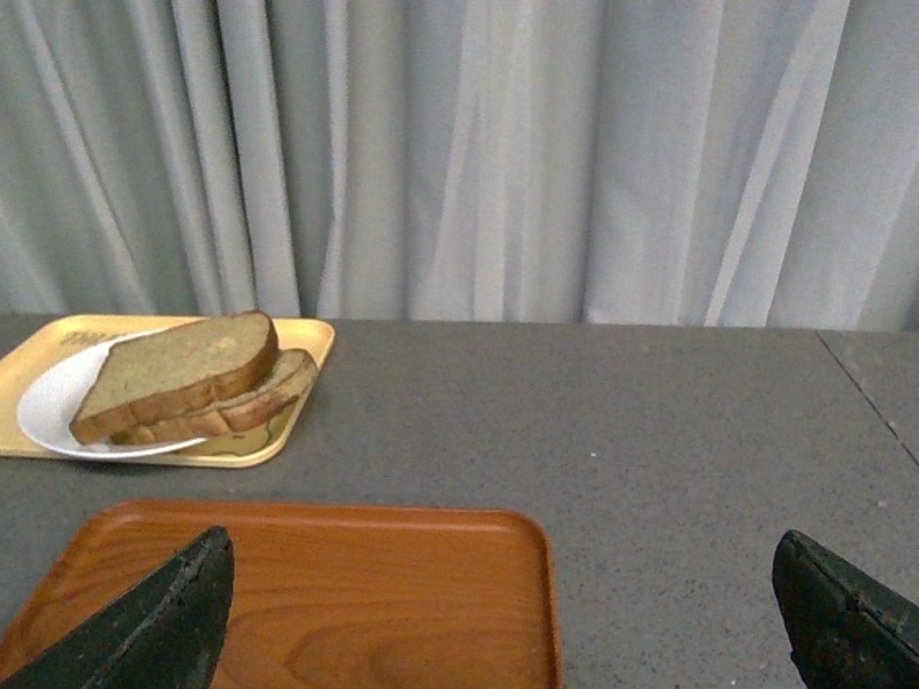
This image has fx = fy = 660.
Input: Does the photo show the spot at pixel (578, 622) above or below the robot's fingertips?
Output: Below
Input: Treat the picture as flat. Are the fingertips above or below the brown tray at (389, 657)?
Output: Above
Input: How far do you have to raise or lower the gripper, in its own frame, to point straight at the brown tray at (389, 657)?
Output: Down: 9.0 inches
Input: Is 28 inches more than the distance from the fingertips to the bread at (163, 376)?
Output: Yep
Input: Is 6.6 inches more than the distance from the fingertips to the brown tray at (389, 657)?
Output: Nope
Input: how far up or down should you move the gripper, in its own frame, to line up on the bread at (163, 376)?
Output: Down: 6.1 inches
